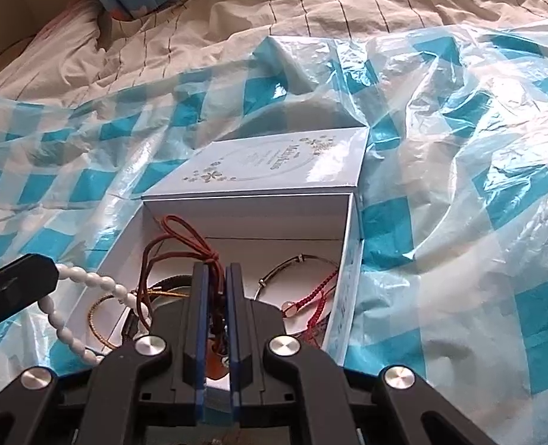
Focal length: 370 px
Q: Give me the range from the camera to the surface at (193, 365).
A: About 3.0 inches.
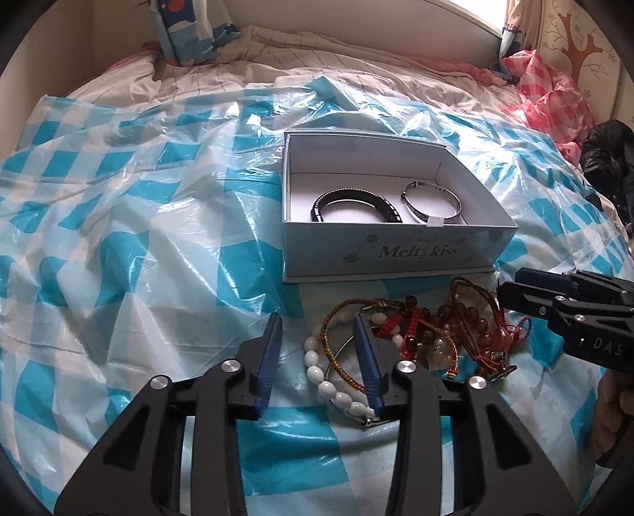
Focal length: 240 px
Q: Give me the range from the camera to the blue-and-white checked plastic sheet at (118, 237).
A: About 5.2 inches.
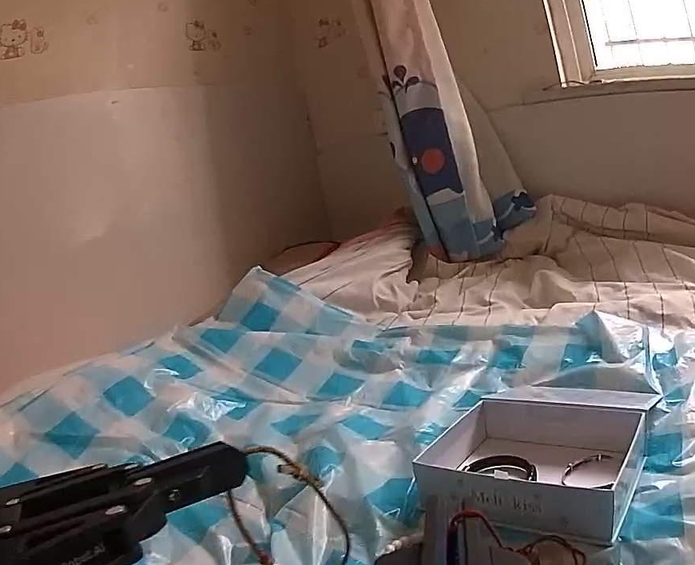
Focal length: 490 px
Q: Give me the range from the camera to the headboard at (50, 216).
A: About 34.4 inches.
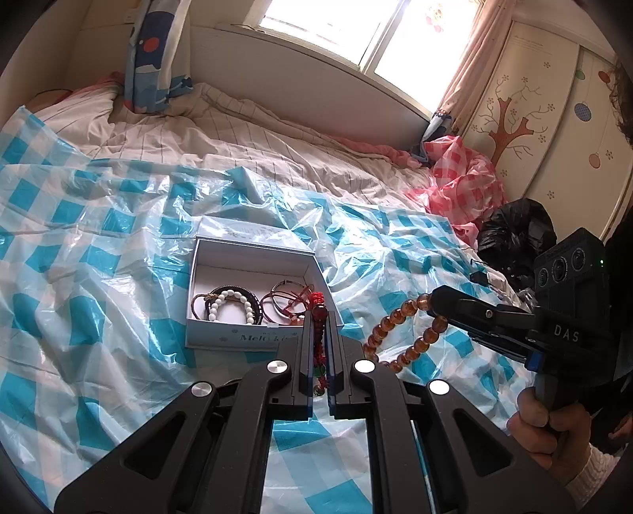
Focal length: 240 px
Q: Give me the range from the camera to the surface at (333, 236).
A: About 20.6 inches.
